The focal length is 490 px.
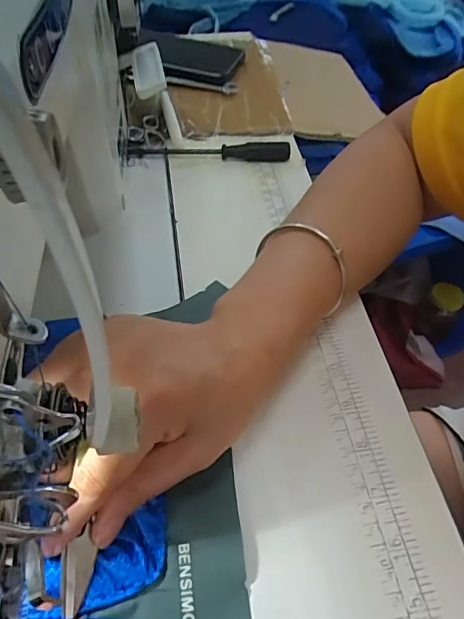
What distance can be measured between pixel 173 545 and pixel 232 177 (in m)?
0.312

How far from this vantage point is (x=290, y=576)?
0.229m

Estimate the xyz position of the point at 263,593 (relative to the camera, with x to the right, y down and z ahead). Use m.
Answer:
(0.014, 0.129, 0.224)

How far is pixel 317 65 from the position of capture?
24.01 inches

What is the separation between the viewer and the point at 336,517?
0.809 feet

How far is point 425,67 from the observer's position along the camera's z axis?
2.977 ft

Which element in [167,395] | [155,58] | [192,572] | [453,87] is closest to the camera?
[167,395]

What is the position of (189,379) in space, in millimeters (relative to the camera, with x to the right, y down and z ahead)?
(-19, 30, 216)

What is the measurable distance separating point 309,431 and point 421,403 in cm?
95.3

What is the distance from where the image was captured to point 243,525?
9.51 inches

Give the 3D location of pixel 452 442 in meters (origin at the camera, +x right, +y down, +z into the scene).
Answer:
(0.204, 0.123, 0.458)

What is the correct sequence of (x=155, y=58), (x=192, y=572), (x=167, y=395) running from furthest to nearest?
(x=155, y=58)
(x=192, y=572)
(x=167, y=395)

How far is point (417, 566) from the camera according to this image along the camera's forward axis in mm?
233

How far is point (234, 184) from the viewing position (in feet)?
1.463

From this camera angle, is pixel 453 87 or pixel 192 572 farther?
pixel 453 87

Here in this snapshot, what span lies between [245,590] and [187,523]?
0.040m

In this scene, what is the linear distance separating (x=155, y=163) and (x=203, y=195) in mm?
50

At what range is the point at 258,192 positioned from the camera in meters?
0.449

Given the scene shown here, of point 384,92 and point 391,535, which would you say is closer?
point 391,535

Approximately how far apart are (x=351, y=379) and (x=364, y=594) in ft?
0.380

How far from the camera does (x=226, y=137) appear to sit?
45.3cm

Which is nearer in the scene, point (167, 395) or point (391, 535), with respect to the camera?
point (167, 395)

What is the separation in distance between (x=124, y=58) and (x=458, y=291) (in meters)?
0.920
